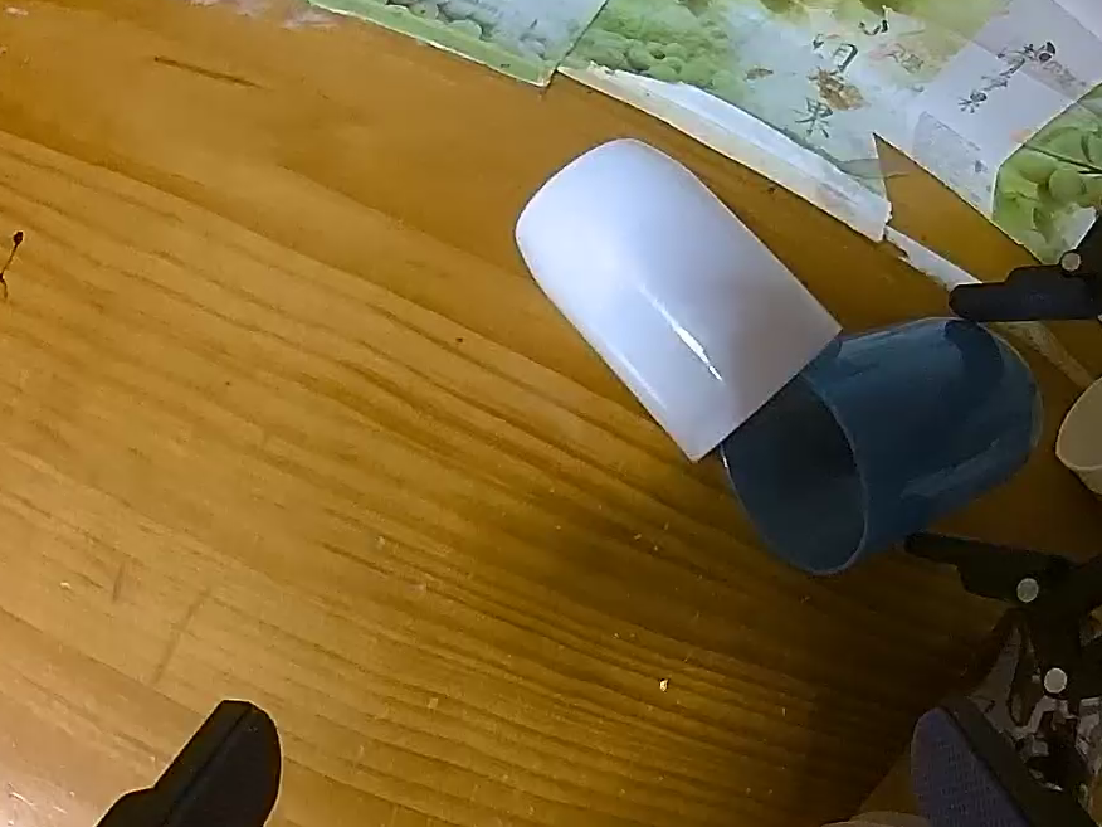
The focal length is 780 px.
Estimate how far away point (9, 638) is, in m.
0.18
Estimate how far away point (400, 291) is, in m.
0.24
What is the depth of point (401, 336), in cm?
23.5
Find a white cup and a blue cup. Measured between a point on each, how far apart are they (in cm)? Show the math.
White cup: pixel (645, 262), depth ≈ 20.6 cm
Blue cup: pixel (903, 422), depth ≈ 21.0 cm
Offset across the image ≈ 8.6 cm
Depth offset = 21.0 − 20.6 = 0.4 cm
Distance = √(offset across the image² + depth offset²) = √(8.6² + 0.4²) = 8.6 cm
